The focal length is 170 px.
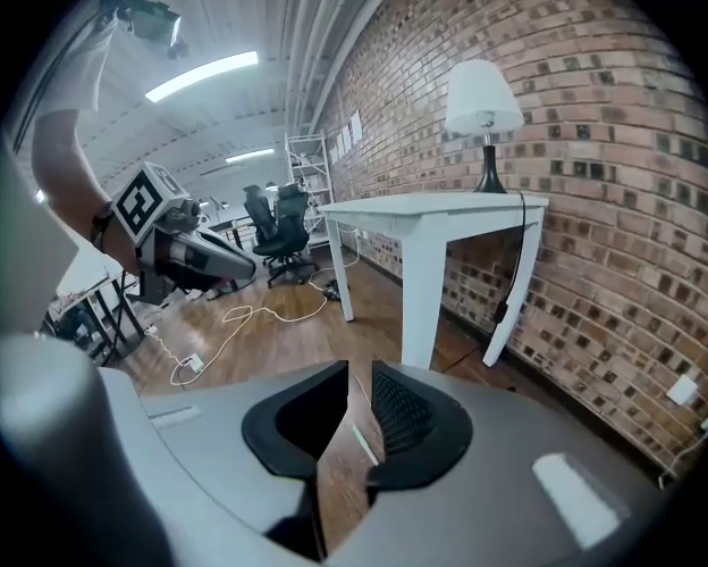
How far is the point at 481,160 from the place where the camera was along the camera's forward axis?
51.2cm

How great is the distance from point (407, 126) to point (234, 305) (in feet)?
7.093

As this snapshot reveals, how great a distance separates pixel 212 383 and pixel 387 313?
48.18 inches

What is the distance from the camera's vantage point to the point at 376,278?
1720 mm

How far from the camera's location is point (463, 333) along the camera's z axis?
2.928 feet

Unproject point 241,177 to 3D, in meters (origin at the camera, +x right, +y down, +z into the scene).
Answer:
(-3.240, -2.971, 3.901)

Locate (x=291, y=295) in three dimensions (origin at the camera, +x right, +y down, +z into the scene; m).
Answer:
(-0.622, 0.125, 1.639)

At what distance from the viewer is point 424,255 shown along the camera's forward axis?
229 mm

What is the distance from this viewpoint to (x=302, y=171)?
8.271ft

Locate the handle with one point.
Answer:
(360, 441)

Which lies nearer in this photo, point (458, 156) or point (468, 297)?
point (458, 156)

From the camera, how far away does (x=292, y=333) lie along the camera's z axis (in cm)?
114.6

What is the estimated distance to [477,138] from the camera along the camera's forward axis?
47.9 cm

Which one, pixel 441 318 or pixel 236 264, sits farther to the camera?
pixel 441 318

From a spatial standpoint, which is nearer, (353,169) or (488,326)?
(488,326)

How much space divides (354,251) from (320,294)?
1101 millimetres

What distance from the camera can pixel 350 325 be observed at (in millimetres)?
1143

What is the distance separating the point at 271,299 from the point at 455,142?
6.113 feet
